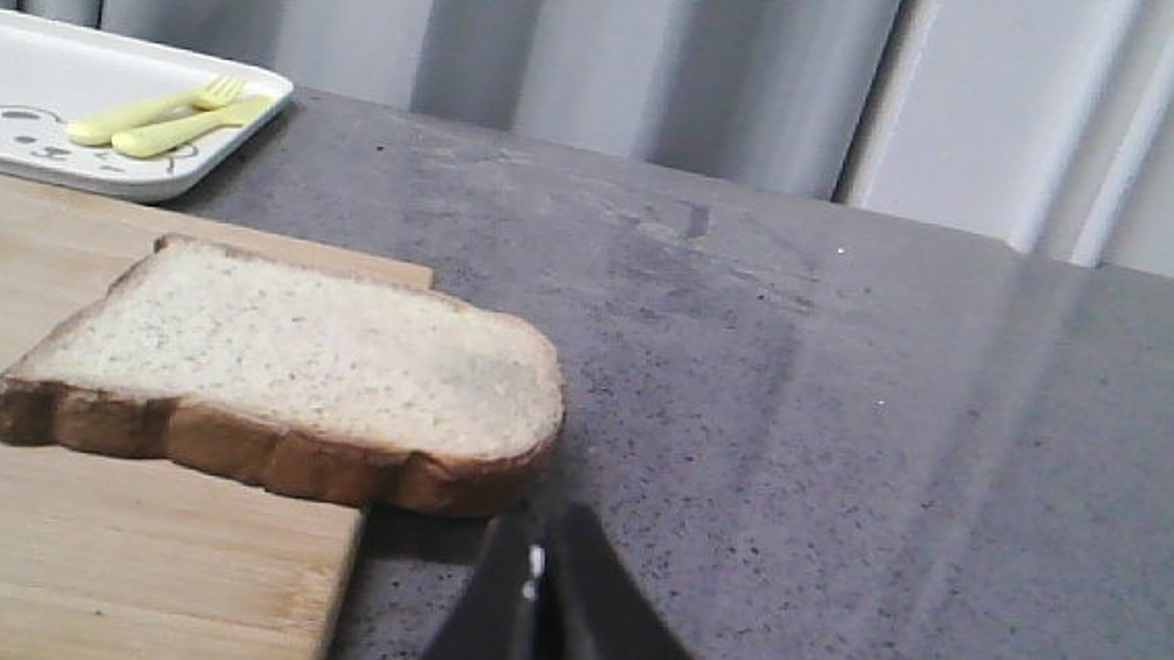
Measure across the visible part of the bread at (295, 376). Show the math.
Real size ≈ 13.6 cm
Edge pixels: (53, 332), (560, 426)
Size in pixels = √((560 - 53)² + (426 - 332)²) = 516 px
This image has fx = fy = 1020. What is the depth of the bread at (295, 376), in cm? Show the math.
Distance from the camera = focal length × real size / size in pixels = 1020 × 13.6 / 516 = 26.9 cm
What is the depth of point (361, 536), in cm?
27.2
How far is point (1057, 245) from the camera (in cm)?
73.5
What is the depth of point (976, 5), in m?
0.684
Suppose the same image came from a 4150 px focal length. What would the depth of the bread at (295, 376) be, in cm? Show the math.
Distance from the camera = focal length × real size / size in pixels = 4150 × 13.6 / 516 = 109.4 cm
